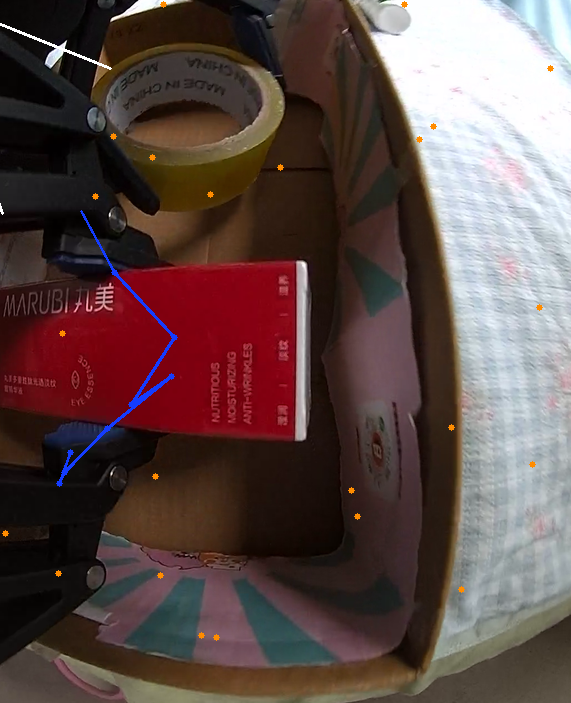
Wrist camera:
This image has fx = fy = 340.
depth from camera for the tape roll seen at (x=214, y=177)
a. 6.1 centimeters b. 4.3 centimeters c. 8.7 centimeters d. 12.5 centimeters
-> d
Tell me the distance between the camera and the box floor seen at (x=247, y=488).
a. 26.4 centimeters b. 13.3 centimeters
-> b
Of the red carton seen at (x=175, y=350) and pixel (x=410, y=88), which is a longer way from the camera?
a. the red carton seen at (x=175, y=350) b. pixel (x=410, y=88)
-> b
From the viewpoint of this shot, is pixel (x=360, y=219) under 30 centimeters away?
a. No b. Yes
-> b
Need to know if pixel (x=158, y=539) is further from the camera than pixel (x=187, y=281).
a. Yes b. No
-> a
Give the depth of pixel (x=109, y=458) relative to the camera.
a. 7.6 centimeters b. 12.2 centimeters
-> a
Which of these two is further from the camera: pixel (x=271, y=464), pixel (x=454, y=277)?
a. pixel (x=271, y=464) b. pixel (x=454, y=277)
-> b
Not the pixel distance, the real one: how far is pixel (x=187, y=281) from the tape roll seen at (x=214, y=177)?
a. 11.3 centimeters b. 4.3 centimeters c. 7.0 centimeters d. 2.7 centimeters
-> c
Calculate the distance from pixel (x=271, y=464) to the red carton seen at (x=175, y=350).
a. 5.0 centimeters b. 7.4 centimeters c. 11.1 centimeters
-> b
